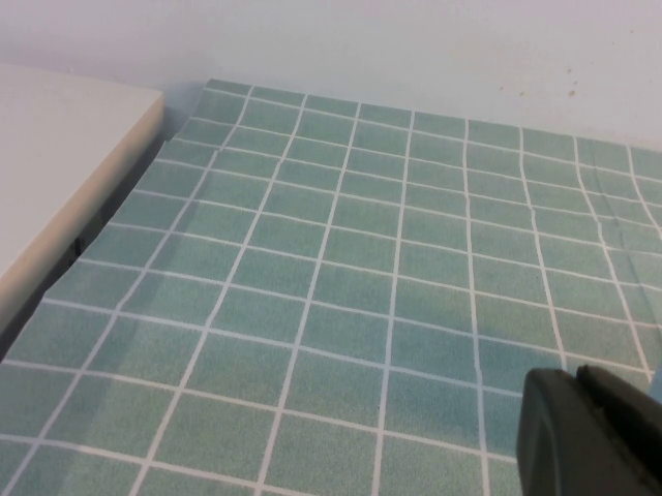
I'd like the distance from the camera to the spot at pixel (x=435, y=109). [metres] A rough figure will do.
Roughly 0.57 m.
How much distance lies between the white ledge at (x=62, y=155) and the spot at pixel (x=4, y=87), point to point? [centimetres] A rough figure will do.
It comes to 13 cm.
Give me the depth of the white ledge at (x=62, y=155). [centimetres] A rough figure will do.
Somewhere near 45 cm.
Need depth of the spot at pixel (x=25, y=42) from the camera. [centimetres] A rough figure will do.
Estimated at 57 cm.
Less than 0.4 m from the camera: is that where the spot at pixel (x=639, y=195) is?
Nope
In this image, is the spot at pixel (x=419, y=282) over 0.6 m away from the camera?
Nope
